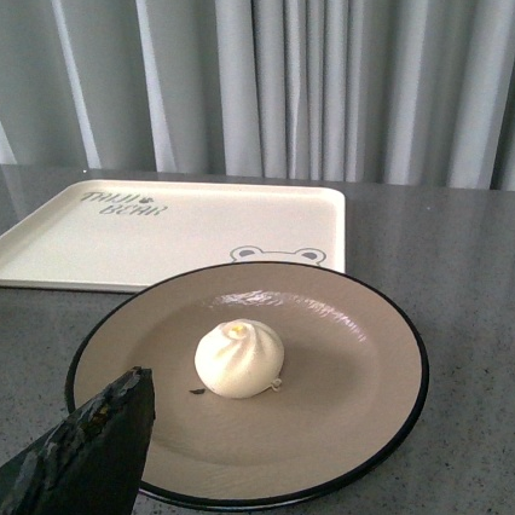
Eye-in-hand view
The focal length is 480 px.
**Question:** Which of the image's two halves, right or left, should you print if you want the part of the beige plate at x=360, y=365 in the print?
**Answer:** right

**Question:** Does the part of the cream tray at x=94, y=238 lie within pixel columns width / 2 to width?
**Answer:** no

